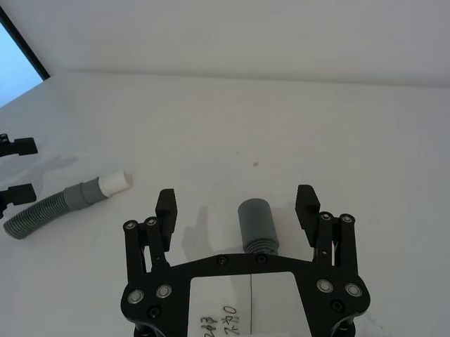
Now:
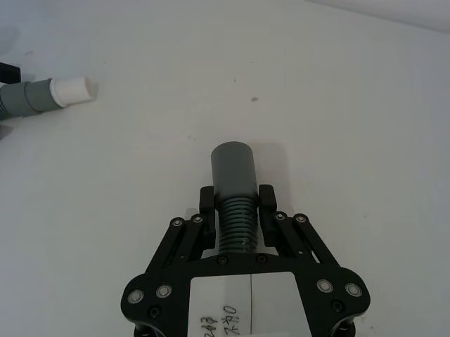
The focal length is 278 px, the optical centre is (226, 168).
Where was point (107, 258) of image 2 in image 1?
hidden
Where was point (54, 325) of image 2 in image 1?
out of view
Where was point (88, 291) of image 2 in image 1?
out of view
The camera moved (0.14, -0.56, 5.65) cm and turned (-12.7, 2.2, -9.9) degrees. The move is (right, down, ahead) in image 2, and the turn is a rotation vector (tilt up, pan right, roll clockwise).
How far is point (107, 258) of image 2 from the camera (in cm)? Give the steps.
In image 1: hidden, so can't triangulate
Depth ≈ 16.5 cm
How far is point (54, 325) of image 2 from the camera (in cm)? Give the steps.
In image 1: out of view, so can't triangulate
Depth ≈ 15.0 cm
